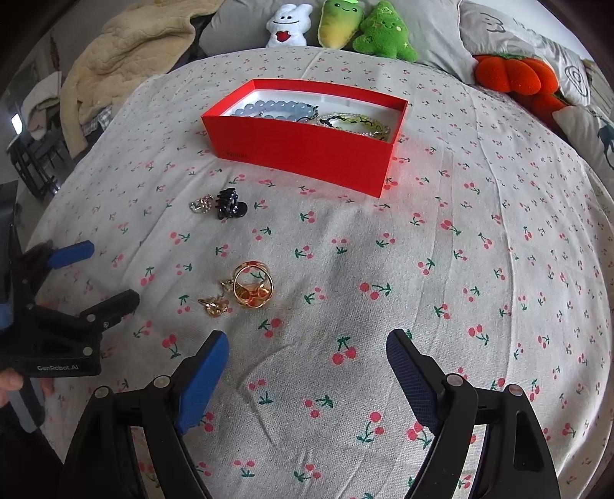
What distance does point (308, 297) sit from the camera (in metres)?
0.143

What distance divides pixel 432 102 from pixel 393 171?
21.2 cm

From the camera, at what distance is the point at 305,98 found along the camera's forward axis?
0.201m

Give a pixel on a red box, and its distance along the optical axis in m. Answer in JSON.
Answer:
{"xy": [307, 150], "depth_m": 0.172}

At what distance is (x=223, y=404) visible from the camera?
10.3cm

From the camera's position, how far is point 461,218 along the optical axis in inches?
6.61

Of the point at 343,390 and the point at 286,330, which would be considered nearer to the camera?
the point at 343,390

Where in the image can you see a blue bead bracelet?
(274, 107)

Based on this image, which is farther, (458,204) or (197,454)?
(458,204)

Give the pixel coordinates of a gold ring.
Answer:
(253, 286)

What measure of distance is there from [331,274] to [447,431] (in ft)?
0.375

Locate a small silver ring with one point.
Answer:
(202, 203)

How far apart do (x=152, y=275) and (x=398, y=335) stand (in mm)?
171

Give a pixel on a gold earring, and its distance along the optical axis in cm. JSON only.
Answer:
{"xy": [213, 304], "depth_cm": 14.3}

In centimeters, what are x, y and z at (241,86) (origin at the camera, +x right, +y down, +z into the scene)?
(-7.4, -20.4, 19.7)

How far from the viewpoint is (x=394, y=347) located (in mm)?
97

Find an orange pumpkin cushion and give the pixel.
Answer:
(515, 78)

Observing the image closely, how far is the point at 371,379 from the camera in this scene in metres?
0.115

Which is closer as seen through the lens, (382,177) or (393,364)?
(393,364)

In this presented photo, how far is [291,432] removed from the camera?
97 mm

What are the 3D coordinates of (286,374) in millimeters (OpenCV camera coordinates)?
(-11, 55, 116)

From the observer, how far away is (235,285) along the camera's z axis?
0.466 feet

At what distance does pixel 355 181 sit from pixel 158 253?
0.170 metres
